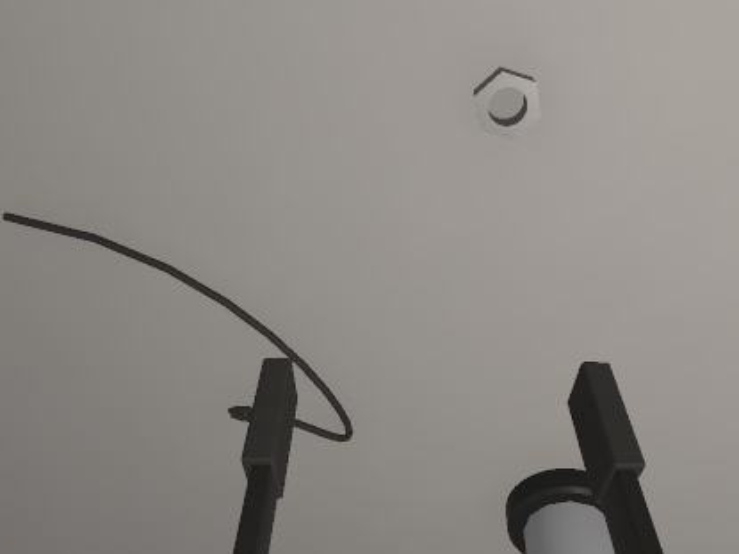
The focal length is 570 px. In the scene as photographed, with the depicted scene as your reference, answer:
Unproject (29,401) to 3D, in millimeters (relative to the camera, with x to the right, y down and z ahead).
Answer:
(-274, 100, 470)

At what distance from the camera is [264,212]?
0.361 metres

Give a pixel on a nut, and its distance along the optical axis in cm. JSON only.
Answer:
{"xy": [520, 118], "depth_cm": 29.8}

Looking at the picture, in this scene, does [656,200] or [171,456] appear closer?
[656,200]

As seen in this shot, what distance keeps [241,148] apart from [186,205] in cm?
5.6

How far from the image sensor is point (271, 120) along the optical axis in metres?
0.331

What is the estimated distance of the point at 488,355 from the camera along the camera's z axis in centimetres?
39.1

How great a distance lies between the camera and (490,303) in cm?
37.1

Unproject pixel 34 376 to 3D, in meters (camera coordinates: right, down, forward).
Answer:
(-0.262, 0.077, 0.456)

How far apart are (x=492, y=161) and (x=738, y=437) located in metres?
0.269

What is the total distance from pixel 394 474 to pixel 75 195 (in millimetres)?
309

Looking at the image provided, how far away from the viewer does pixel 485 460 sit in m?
0.437

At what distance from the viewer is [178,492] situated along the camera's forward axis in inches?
19.68

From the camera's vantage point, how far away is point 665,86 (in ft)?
0.963

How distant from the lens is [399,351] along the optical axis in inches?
15.71

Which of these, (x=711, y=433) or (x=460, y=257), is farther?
(x=711, y=433)

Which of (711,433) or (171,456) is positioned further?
(171,456)

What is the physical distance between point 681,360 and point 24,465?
0.534 metres
